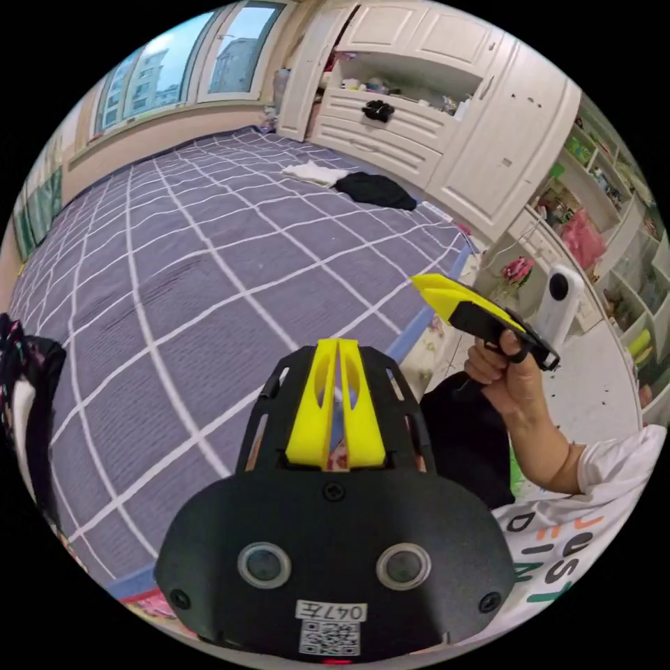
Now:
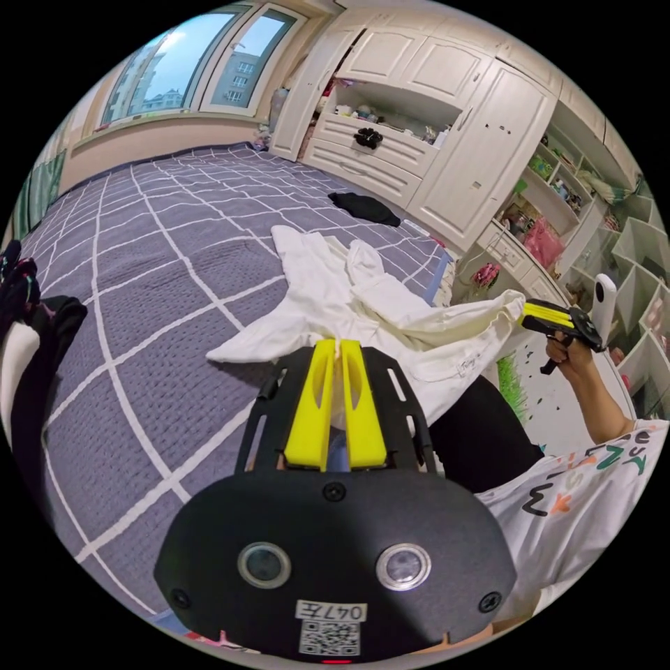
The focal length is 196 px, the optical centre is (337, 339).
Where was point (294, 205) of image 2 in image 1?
[280, 195]
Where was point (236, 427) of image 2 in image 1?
[155, 472]
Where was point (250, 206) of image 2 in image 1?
[227, 204]
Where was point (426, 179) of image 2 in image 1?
[446, 155]
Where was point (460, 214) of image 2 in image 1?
[489, 196]
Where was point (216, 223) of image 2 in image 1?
[180, 235]
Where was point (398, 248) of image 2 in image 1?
[405, 238]
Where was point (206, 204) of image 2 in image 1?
[182, 209]
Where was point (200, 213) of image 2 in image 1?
[171, 223]
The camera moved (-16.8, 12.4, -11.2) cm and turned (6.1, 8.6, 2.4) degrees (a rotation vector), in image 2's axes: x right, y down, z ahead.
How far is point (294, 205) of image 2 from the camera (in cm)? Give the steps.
In image 1: (280, 195)
Lens distortion: too large to triangulate
Depth ≈ 82.6 cm
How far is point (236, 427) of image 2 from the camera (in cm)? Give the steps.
In image 1: (155, 472)
Lens distortion: too large to triangulate
Depth ≈ 22.5 cm
